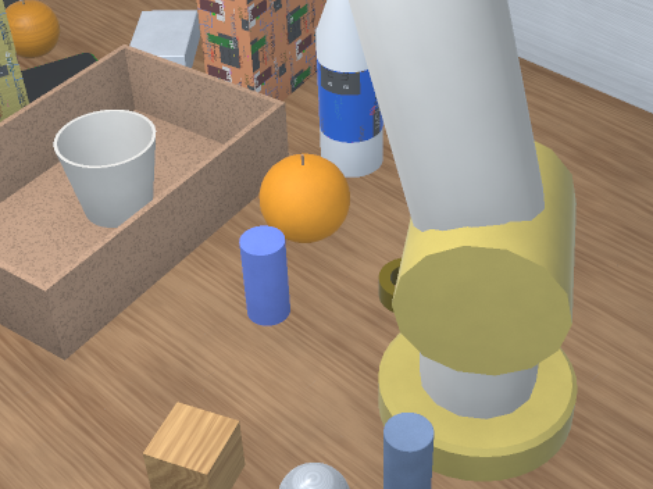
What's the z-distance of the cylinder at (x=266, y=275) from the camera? Along the camera's viewing axis, the cylinder at (x=266, y=275) is 32.2 inches out.
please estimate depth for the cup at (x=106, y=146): The cup at (x=106, y=146) has a depth from the camera of 38.3 inches.
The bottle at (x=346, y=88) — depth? Looking through the camera, the bottle at (x=346, y=88) is about 36.9 inches away.
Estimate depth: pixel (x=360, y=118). In camera coordinates, pixel (x=360, y=118) has a depth of 37.8 inches.
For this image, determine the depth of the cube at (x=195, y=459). Judging by eye, the cube at (x=195, y=459) is 27.3 inches from the camera.
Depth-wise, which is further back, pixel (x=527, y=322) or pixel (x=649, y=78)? Checking pixel (x=527, y=322) against pixel (x=649, y=78), the farther from the camera turns out to be pixel (x=649, y=78).
